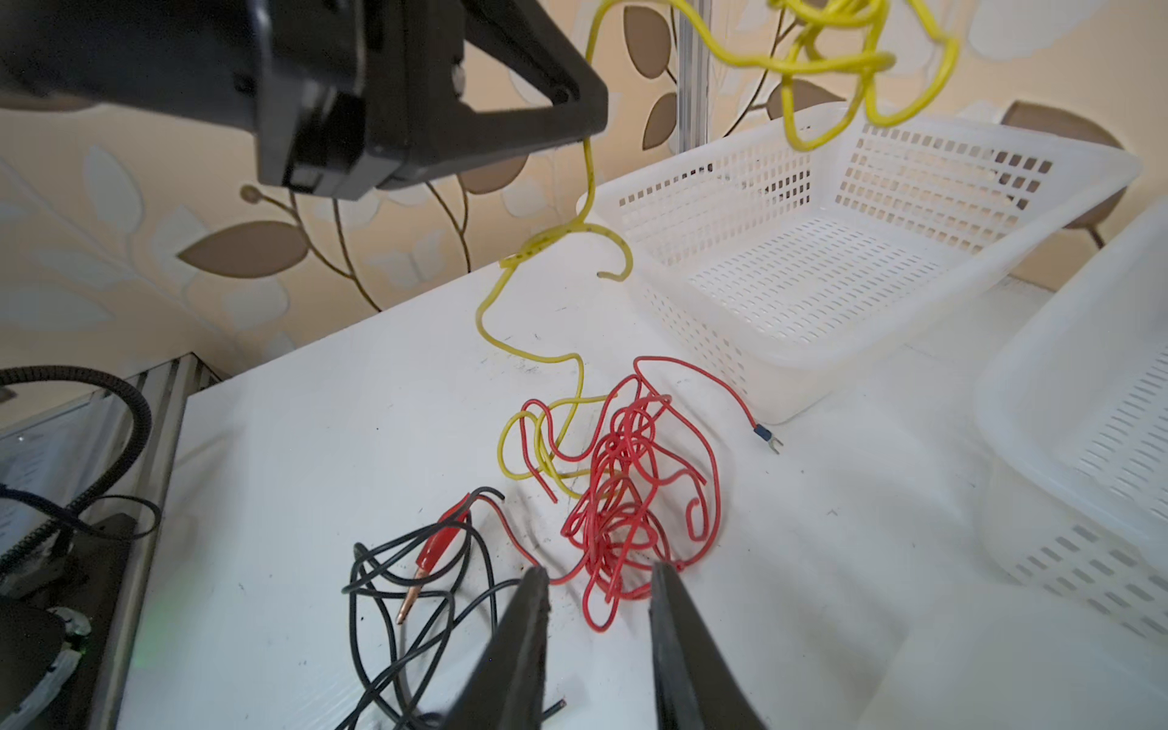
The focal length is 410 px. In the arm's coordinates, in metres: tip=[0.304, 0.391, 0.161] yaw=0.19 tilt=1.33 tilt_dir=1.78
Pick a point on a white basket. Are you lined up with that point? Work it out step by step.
White basket: pixel (805, 257)
Going straight down, the gripper lands at: (629, 728)
Error right in the image ≈ 0.211 m
Error up in the image ≈ 0.348 m
Image right, in the arm's axes = (cos(yaw), sin(yaw)) = (cos(0.19), sin(0.19)) = (0.982, 0.189)
Image up, in the arm's axes = (-sin(yaw), cos(yaw)) = (-0.189, 0.982)
Move = error right * image right + error up * image up = 0.211 * (0.982, 0.189) + 0.348 * (-0.189, 0.982) = (0.141, 0.382) m
Target = tip + move = (0.304, 0.391) + (0.141, 0.382) = (0.445, 0.773) m
Distance to move = sqrt(0.141^2 + 0.382^2) = 0.407 m
Lined up (within 0.02 m)? 0.407 >= 0.02, so no
